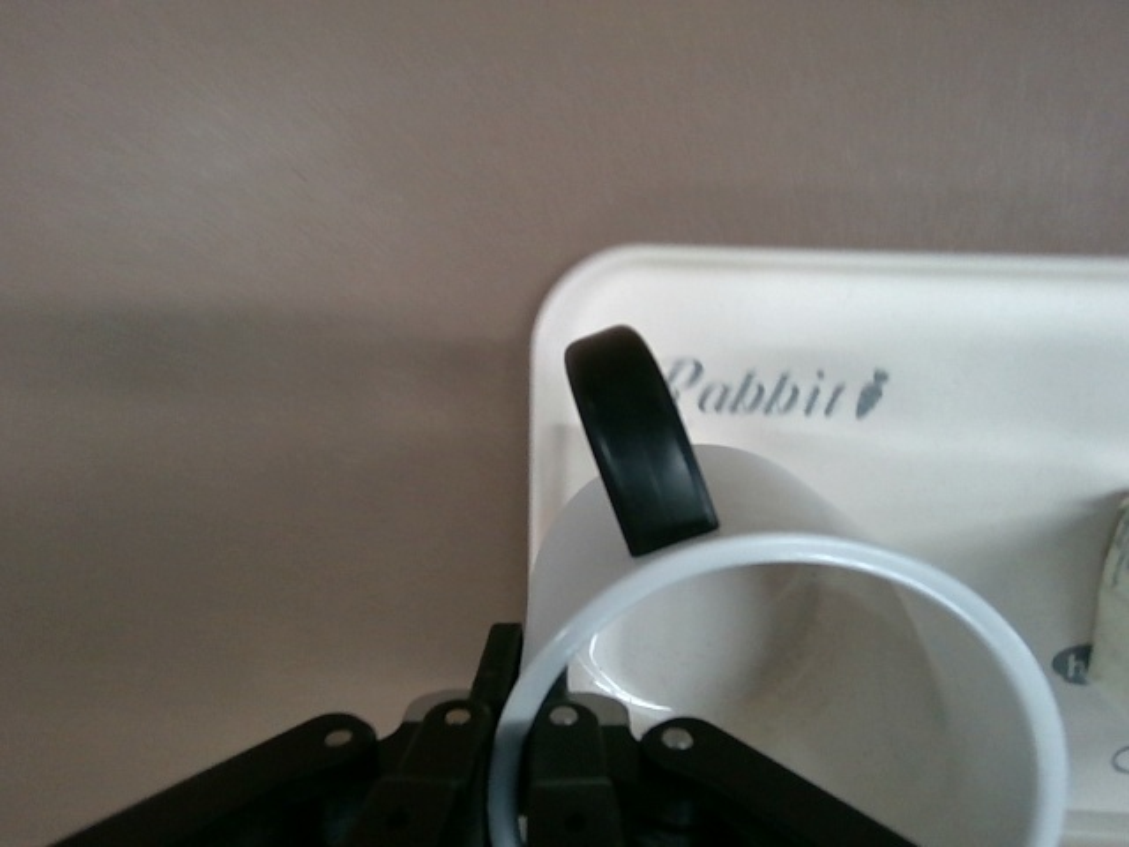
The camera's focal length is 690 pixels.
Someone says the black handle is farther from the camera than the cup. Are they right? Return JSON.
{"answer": "no"}
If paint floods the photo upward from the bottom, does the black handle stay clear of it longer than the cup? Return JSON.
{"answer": "yes"}
